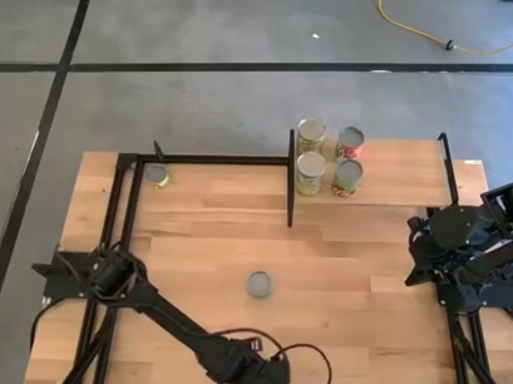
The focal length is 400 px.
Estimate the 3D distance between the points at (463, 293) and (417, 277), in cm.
9.6
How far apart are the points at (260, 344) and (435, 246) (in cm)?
42.5
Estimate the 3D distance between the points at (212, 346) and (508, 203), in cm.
51.5
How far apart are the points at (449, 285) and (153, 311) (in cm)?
48.5
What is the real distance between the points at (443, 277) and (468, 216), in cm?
16.0
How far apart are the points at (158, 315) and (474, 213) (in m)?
0.506
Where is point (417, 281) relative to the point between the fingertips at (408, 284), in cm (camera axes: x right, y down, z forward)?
0.6, -0.9, -2.9
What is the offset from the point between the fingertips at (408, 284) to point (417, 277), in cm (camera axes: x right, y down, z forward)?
0.6, -1.6, -2.9
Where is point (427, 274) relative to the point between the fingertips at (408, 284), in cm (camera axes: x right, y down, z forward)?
1.2, -2.7, -6.4
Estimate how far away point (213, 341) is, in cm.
67.6
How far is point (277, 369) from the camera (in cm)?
80.3
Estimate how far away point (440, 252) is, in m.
0.641
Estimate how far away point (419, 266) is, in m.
0.649
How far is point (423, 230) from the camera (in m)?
0.711
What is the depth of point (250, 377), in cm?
70.0
